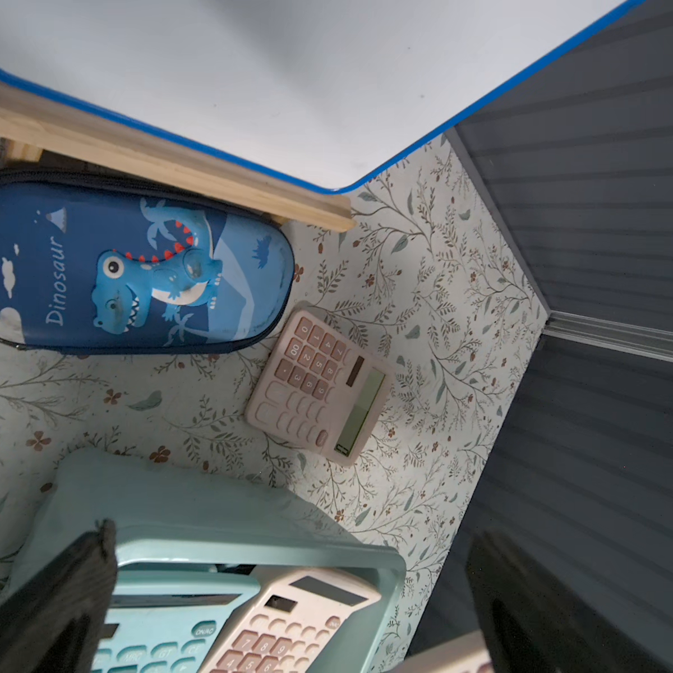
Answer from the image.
If the robot's other arm moved the blue dinosaur pencil case at x=87, y=262 into line with this gripper, toward which side of the image would it move it? Right
If the blue dinosaur pencil case at x=87, y=262 stays put, which way does the calculator at x=318, y=398 go to reach it, right or left? Left
Does a 20 centimetres forward stroke of the gripper leave the fingertips short of the blue dinosaur pencil case at x=87, y=262? No
If the robot picked up the blue dinosaur pencil case at x=87, y=262 and set it down at the calculator at x=318, y=398, would the object move farther from the camera or closer to the camera? Farther
Tell me whether the blue dinosaur pencil case at x=87, y=262 needs to go down or up in the image to reach the calculator at x=318, y=398. Down
